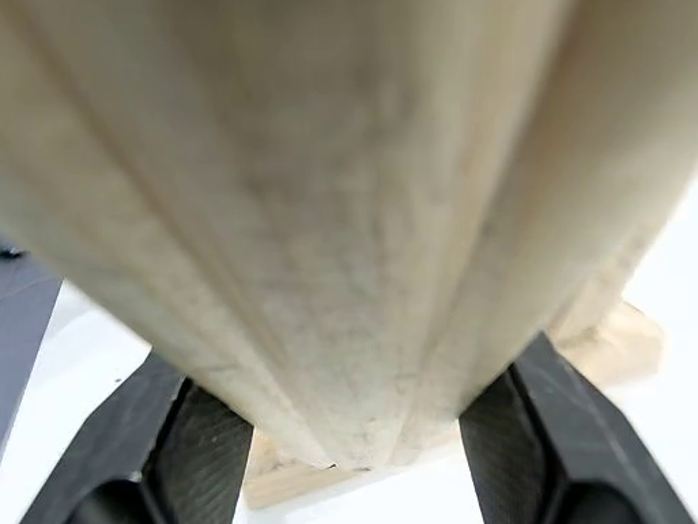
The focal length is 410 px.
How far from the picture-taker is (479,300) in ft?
0.18

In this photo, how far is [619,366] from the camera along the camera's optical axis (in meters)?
0.23

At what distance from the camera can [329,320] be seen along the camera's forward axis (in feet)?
0.18

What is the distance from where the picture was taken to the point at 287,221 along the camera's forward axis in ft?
0.15

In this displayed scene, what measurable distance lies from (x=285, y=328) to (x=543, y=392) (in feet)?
0.13

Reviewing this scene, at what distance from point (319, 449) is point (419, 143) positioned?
7.7 centimetres

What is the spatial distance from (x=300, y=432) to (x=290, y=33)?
0.07m

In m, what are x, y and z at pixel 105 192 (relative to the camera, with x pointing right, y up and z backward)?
(-0.025, 0.007, -0.044)

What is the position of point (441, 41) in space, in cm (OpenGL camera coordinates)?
(0.8, 1.9, -3.6)

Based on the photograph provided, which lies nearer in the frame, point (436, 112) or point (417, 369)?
point (436, 112)

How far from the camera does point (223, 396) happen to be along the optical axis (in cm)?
7.0

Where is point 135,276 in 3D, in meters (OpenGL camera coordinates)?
(-0.026, -0.002, -0.050)

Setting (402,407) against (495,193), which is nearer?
(495,193)

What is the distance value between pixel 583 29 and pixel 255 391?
0.06 metres

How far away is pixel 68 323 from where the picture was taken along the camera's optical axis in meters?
0.36

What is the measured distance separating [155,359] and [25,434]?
292 mm

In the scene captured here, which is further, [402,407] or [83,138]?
[402,407]

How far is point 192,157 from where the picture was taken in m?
0.04

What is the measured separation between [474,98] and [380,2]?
12 millimetres

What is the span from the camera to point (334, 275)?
0.165 feet

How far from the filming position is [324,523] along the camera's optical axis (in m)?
0.20
